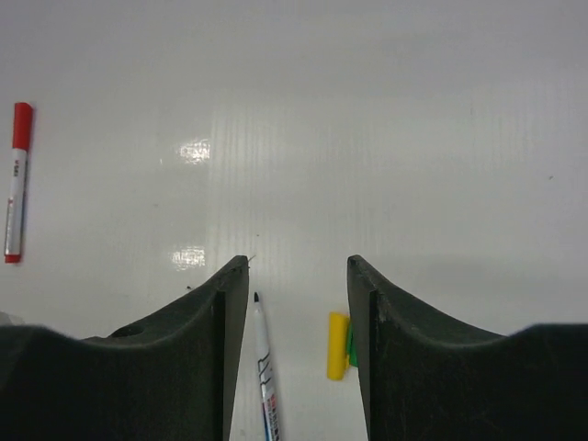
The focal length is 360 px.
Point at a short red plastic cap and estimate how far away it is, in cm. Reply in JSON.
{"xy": [11, 257], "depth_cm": 30.7}
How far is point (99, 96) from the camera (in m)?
0.30
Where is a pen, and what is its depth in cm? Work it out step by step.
Position in the image: (23, 110)
Edges: (12, 263), (24, 103)
Size in the image = √((24 - 12)² + (263 - 103)²) = 160 px
Actual size ≈ 14.2 cm
Depth = focal length × actual size / size in the image = 360 × 14.2 / 160 = 31.9 cm
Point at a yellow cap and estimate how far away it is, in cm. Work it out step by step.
Position in the image: (337, 358)
Edges: (337, 379), (339, 313)
Size in the image = √((339 - 337)² + (379 - 313)²) = 66 px
Actual size ≈ 4.2 cm
Depth = focal length × actual size / size in the image = 360 × 4.2 / 66 = 22.9 cm
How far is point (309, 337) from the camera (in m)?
0.24
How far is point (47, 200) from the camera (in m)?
0.31
